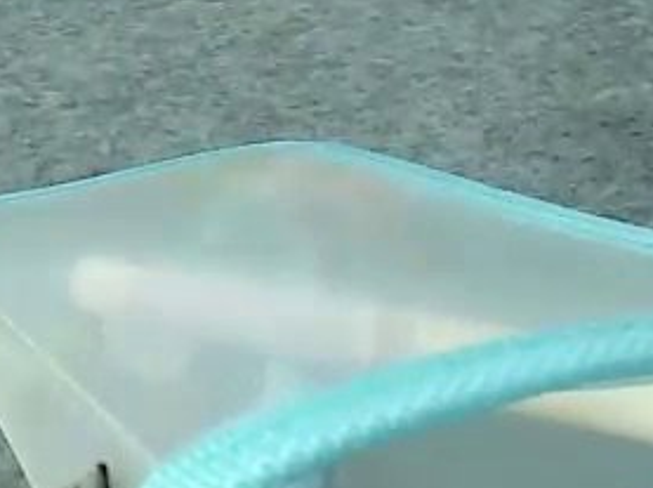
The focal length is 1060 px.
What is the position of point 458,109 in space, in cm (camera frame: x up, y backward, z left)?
(3.9, -31.8, -3.8)

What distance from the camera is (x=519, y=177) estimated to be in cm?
29.4

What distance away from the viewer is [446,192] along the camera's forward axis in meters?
0.258

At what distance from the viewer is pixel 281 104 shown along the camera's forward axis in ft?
1.062

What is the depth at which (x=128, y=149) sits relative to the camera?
31.0 cm

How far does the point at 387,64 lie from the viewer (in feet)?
1.107

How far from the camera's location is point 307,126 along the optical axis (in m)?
0.316

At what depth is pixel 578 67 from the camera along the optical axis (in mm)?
331

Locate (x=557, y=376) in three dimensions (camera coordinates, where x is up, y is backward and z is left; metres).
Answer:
(-0.015, -0.120, -0.026)

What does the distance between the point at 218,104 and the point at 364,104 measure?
0.044 m

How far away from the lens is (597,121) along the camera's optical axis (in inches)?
12.25

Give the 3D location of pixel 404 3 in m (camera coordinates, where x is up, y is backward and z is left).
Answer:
(0.079, -0.364, -0.025)

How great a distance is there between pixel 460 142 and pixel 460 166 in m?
0.011

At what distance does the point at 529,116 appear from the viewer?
315mm

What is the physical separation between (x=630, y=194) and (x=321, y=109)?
91 millimetres
